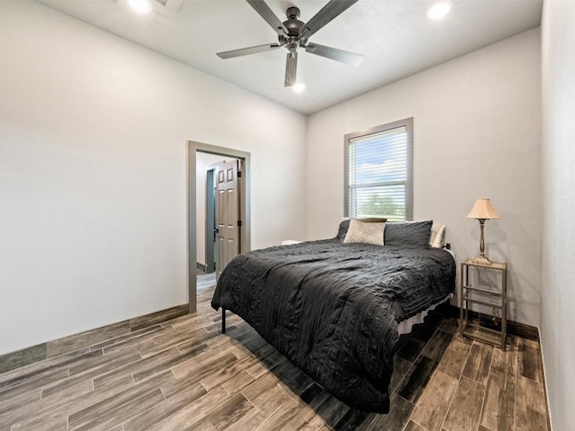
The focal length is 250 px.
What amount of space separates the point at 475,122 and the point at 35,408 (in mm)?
4561

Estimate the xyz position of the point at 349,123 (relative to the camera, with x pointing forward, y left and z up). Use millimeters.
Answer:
(4005, -1008, 1493)

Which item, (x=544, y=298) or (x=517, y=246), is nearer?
(x=544, y=298)

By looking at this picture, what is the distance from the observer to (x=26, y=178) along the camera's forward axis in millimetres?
2120

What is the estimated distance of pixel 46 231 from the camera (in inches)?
87.3

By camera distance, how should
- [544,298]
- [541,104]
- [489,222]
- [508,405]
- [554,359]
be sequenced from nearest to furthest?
[554,359] → [508,405] → [544,298] → [541,104] → [489,222]

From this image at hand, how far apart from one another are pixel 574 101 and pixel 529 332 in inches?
99.8

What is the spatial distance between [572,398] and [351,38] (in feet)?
9.99

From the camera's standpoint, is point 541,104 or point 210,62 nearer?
point 541,104

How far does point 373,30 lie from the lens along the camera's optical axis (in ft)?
8.04

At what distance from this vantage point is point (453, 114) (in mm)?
2929

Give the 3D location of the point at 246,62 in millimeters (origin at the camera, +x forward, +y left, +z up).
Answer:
(3001, 498, 1860)

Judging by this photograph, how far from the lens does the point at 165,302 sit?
2905mm

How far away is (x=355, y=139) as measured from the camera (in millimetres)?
3961

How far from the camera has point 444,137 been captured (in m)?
3.00

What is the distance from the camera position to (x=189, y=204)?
310 cm

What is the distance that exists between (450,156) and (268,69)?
2.50m

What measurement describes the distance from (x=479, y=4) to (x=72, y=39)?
369cm

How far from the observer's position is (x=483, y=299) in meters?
2.71

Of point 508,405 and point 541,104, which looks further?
point 541,104

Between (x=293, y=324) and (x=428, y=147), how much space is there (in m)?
2.77

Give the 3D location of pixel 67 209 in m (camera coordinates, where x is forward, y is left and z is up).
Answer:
(2.31, 2.03, 0.06)

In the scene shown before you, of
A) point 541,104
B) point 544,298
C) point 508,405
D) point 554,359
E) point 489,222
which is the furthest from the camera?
point 489,222
